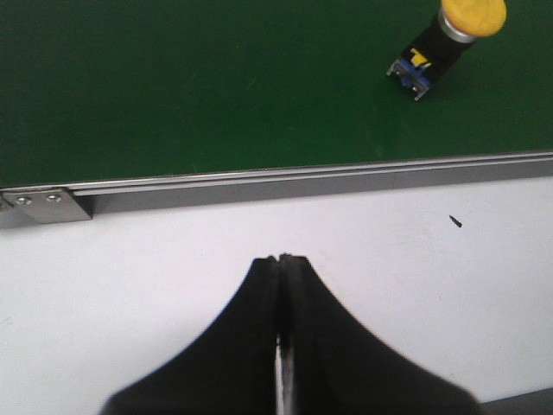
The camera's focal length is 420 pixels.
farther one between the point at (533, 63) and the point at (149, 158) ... point at (533, 63)
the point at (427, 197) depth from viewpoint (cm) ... 35.3
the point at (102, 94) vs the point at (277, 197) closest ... point at (102, 94)
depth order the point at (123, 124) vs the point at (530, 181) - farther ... point at (530, 181)
